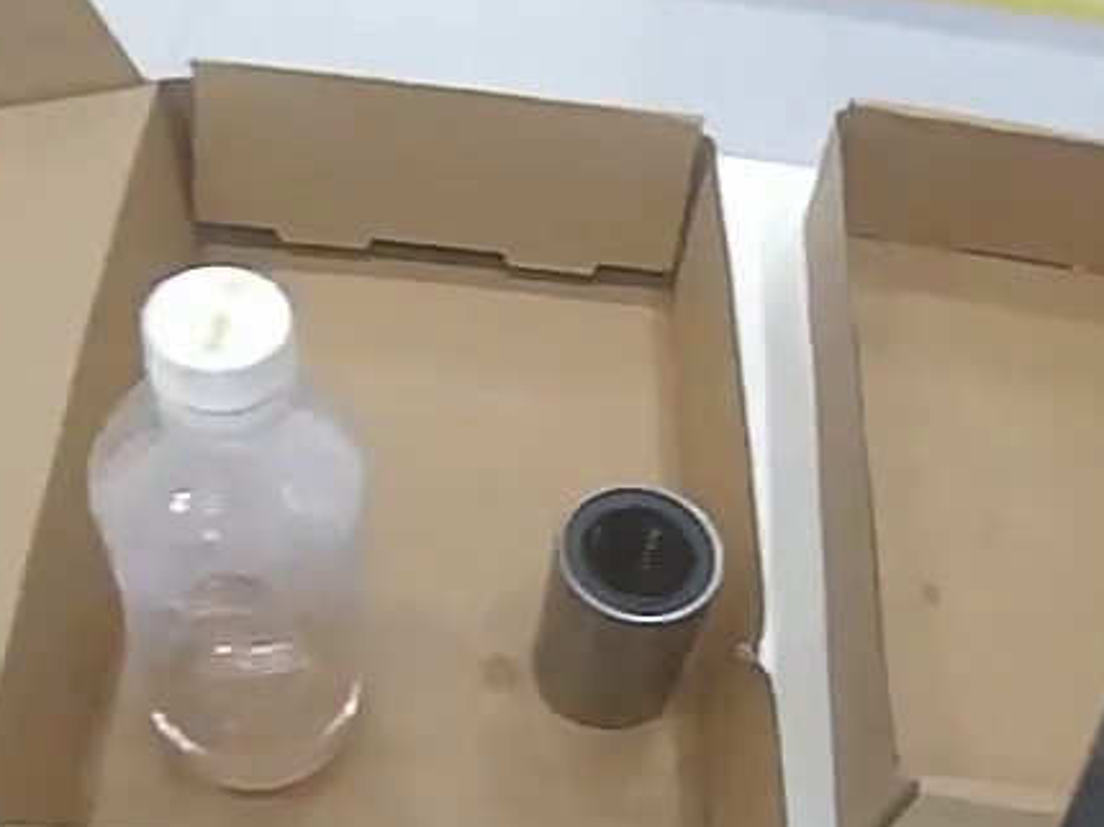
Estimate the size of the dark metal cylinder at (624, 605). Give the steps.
True size ≈ 8.0 cm
Endpoints: (585, 724), (662, 492)
Size in pixels = √((662 - 585)² + (724 - 492)²) = 244 px
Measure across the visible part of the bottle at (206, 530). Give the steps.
True size ≈ 6.0 cm
Endpoints: (101, 530), (358, 530)
Size in pixels = 358 - 101 = 257 px
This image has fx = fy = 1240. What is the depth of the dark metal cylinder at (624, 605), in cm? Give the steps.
Distance = focal length × true size / size in pixels = 1240 × 8.0 / 244 = 40.7 cm
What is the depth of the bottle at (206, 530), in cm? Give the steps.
Distance = focal length × true size / size in pixels = 1240 × 6.0 / 257 = 28.9 cm
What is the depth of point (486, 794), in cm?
39.8
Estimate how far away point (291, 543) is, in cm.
28.6
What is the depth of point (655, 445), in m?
0.48
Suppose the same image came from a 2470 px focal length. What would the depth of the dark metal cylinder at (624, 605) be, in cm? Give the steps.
Distance = focal length × true size / size in pixels = 2470 × 8.0 / 244 = 81.0 cm
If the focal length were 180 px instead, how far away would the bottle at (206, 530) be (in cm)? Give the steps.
Distance = focal length × true size / size in pixels = 180 × 6.0 / 257 = 4.2 cm
